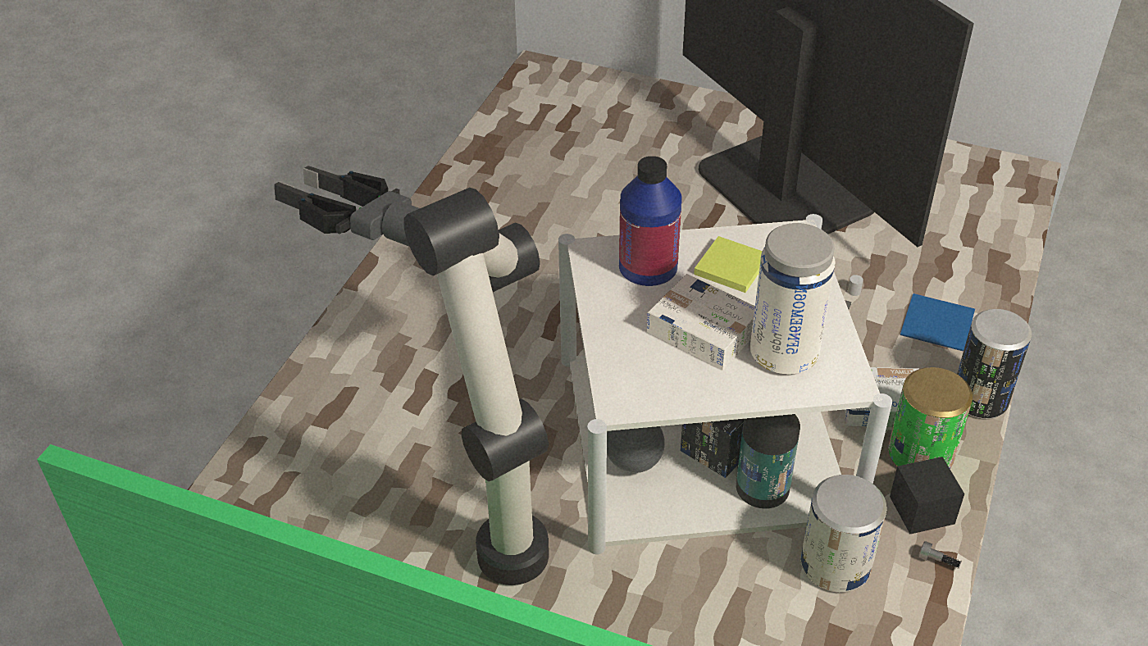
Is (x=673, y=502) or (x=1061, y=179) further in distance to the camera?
(x=1061, y=179)

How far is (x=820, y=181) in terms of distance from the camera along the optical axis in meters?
1.832

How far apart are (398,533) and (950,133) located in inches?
40.32

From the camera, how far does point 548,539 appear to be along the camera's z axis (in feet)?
4.626

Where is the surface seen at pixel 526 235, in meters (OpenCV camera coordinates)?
(-0.050, -0.092, 1.380)

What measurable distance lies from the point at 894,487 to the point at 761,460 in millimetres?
168

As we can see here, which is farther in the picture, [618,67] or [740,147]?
[618,67]

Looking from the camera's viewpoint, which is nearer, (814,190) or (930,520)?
(930,520)

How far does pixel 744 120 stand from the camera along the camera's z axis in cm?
195.6

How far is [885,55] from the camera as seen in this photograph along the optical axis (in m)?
1.538

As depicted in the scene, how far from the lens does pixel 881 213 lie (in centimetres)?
166.0

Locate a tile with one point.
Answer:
(730,264)

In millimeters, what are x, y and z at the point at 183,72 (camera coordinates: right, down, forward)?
(-992, -636, 3310)

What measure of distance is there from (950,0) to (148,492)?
1225mm

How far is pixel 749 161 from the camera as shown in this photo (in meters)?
1.866

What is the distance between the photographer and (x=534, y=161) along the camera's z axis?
188.8 cm

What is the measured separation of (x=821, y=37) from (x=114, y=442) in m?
1.528

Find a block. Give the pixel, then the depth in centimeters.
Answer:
[927,495], 138.0 centimeters

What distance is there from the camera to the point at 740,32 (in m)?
1.783
